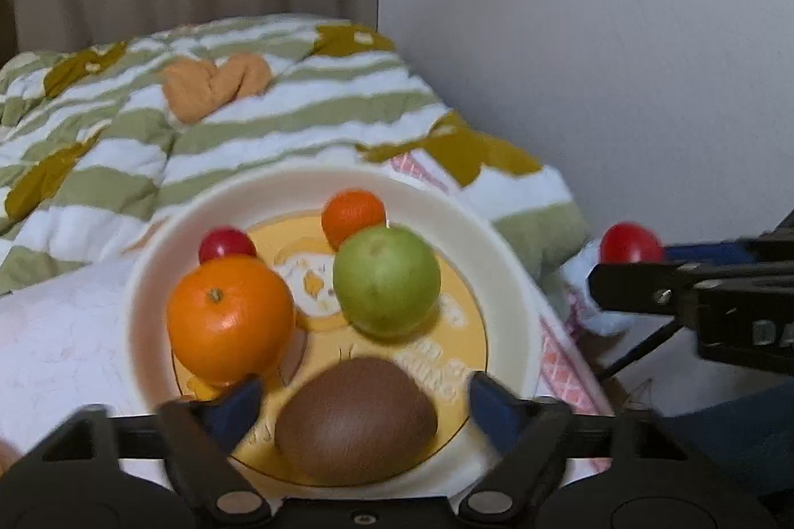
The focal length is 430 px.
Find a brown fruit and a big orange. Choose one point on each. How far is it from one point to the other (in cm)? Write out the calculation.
Brown fruit: at (360, 423), depth ≈ 14.8 cm
Big orange: at (230, 312), depth ≈ 16.5 cm
Offset across the image ≈ 6.5 cm
Depth offset = 16.5 - 14.8 = 1.7 cm
Distance = √(offset across the image² + depth offset²) = √(6.5² + 1.7²) = 6.7 cm
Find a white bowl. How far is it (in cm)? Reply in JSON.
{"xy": [243, 201], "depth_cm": 23.6}
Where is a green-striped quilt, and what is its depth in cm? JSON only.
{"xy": [40, 176], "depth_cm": 49.9}
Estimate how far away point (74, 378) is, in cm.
18.4
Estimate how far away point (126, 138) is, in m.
0.53
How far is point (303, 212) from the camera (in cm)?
25.4
